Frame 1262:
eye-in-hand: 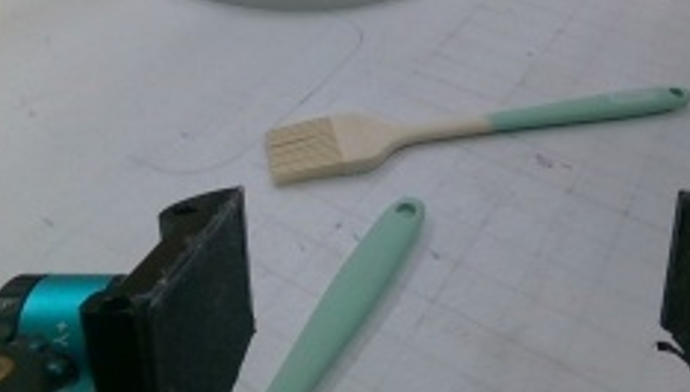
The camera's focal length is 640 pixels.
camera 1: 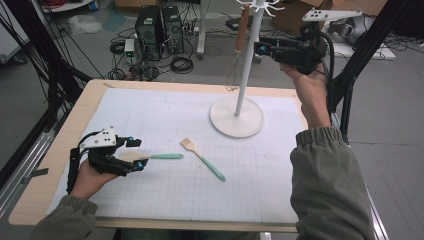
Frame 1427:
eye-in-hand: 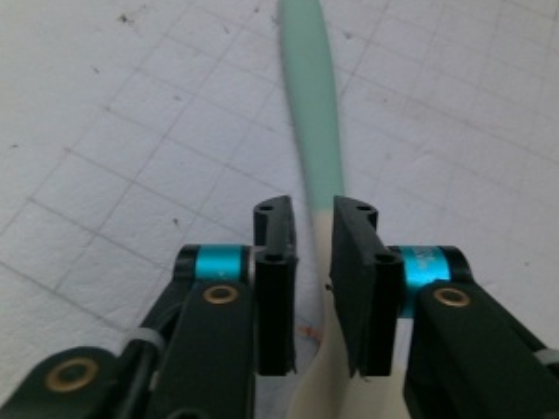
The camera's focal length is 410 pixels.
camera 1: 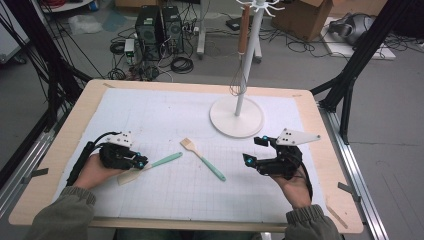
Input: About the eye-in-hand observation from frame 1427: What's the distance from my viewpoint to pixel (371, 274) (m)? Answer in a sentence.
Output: Pixel (371, 274) has a depth from the camera of 0.073 m.
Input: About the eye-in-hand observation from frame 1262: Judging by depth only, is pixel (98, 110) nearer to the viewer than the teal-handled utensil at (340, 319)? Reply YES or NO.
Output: NO
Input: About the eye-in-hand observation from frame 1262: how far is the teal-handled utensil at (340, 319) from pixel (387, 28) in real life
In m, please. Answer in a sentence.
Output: From pixel (387, 28) to the teal-handled utensil at (340, 319) it is 0.189 m.
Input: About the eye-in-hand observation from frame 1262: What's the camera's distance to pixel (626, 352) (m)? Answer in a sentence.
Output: Pixel (626, 352) lies at roughly 0.206 m from the camera.
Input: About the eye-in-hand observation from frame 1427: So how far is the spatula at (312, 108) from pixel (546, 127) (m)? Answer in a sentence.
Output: Measured point to point, the spatula at (312, 108) and pixel (546, 127) are 0.093 m apart.
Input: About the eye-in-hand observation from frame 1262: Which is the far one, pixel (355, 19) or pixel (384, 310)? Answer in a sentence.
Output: Looking at pixel (355, 19) and pixel (384, 310), the one further back is pixel (355, 19).
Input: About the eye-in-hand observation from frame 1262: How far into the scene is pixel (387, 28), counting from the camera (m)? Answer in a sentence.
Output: Pixel (387, 28) appears at a camera distance of 0.347 m.
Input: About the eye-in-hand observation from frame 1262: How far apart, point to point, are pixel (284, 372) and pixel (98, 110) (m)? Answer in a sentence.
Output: The distance from pixel (284, 372) to pixel (98, 110) is 0.161 m.
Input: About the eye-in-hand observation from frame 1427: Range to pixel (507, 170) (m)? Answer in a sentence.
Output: Relative to the camera, pixel (507, 170) sits at a depth of 0.147 m.
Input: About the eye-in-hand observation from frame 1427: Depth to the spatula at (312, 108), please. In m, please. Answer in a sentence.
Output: The camera sees the spatula at (312, 108) at a depth of 0.145 m.
